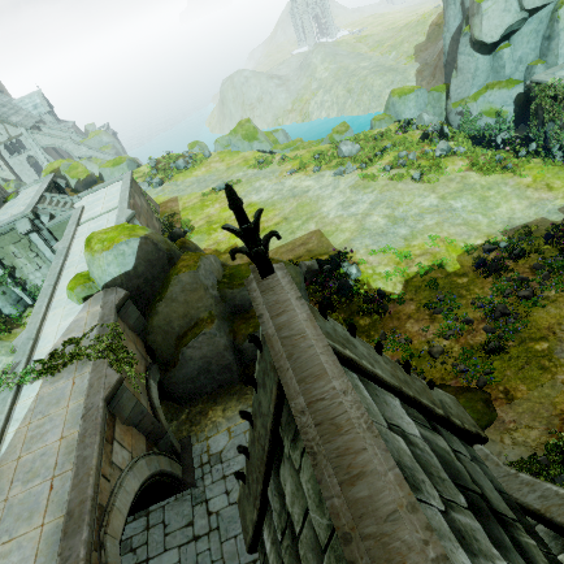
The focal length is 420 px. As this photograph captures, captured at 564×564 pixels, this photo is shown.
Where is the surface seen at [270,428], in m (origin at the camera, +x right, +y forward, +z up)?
(-0.10, 3.96, -1.44)

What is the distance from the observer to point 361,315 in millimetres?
19426

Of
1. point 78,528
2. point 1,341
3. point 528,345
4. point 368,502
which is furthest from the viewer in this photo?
point 1,341

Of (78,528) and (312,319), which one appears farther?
(78,528)

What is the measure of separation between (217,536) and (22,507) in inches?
224

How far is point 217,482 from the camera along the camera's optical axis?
14.3 metres

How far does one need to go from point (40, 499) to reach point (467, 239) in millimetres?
21020

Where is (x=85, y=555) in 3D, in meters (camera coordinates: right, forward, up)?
(-4.05, 8.24, -5.67)

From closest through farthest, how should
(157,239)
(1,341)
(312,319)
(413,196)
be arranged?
(312,319)
(157,239)
(413,196)
(1,341)

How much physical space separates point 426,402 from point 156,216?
106 feet

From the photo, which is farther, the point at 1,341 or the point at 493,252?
the point at 1,341

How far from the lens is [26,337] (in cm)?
1683

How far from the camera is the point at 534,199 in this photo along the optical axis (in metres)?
22.7

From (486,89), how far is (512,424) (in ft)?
82.4

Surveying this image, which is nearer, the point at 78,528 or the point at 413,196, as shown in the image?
the point at 78,528

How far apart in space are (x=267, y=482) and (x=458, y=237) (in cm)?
2057

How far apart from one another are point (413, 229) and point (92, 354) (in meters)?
17.4

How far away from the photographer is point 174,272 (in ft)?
57.1

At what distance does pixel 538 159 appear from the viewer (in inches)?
1004

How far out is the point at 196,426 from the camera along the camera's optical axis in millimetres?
16677

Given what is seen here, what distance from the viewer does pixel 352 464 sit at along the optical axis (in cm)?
213

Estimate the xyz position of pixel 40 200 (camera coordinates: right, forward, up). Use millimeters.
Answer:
(-16638, 30019, 5454)

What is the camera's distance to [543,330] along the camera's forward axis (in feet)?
52.0
